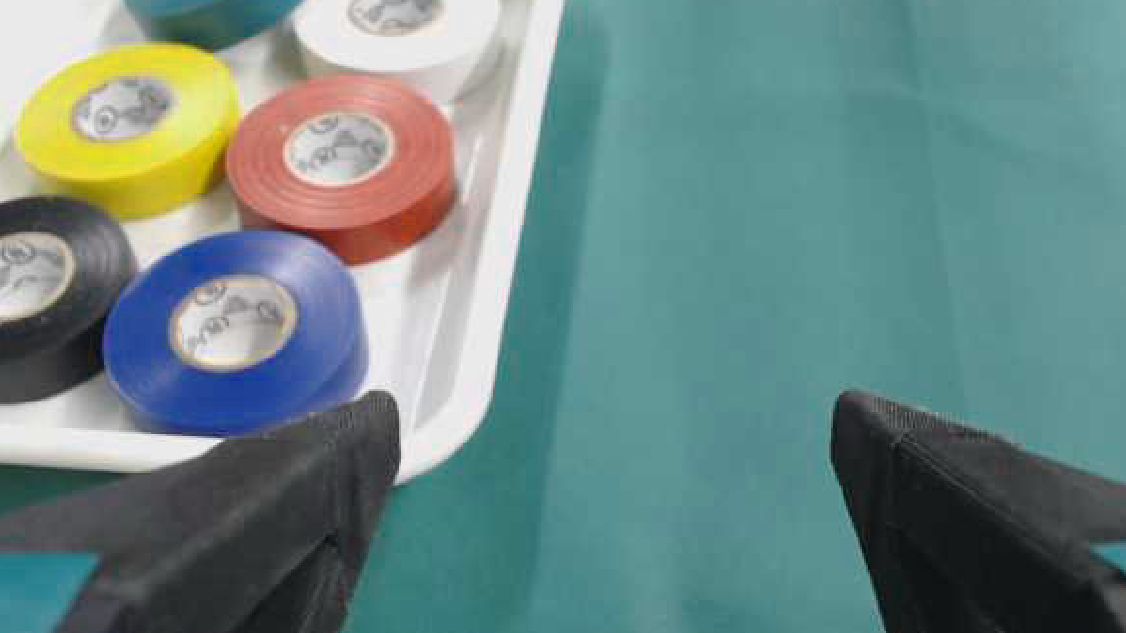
Grasp planning: width of the red-orange roll at (343, 161)?
(A) 4.3 inches
(B) 1.3 inches
(C) 2.0 inches
(D) 2.9 inches
-> (D) 2.9 inches
Measure the width of the yellow roll at (126, 131) from the image.
(A) 5.2 inches
(B) 2.8 inches
(C) 18.2 inches
(D) 9.8 inches
-> (B) 2.8 inches
How far is the red-orange roll at (343, 161) to the yellow roll at (126, 131)?
(A) 13.2 inches
(B) 3.0 inches
(C) 1.5 inches
(D) 6.3 inches
-> (B) 3.0 inches
